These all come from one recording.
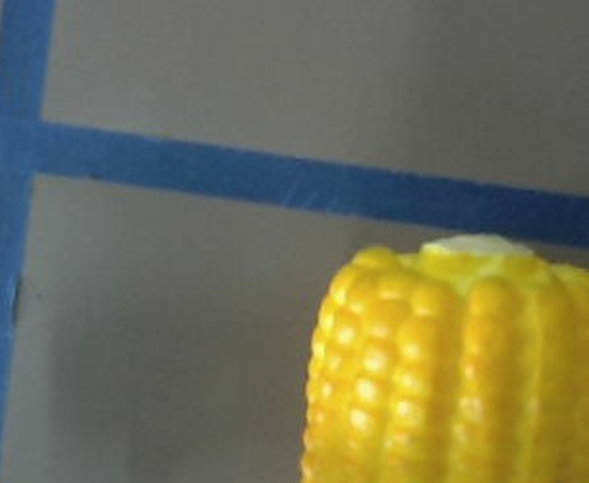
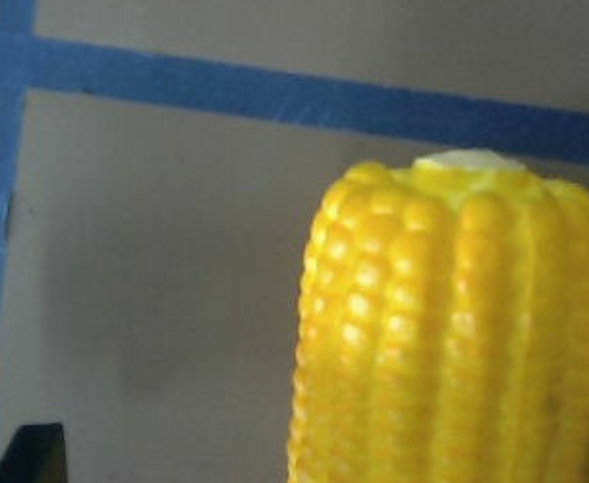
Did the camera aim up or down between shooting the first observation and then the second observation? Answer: down
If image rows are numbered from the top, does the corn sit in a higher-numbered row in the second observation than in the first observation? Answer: no
